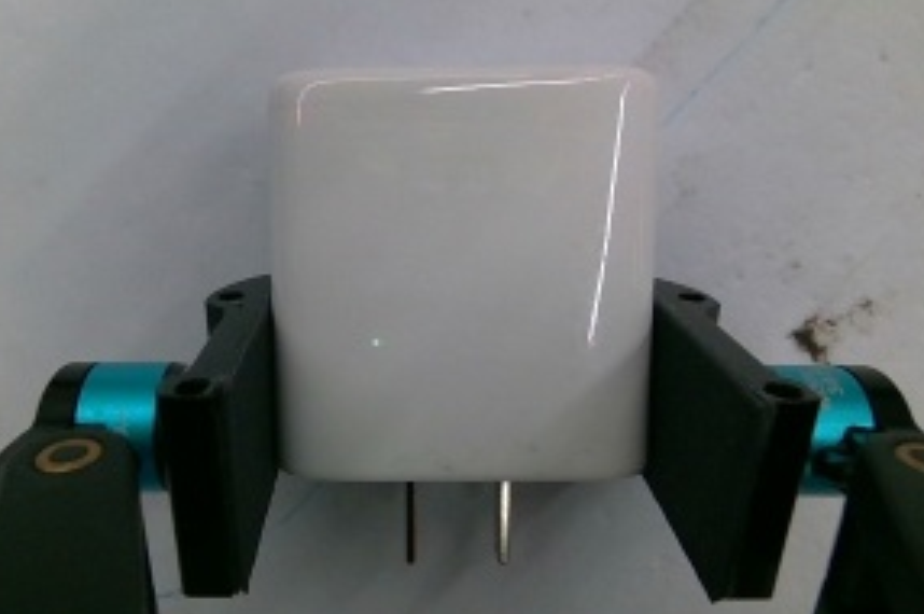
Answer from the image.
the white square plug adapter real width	4.3 cm
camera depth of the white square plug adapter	7.7 cm
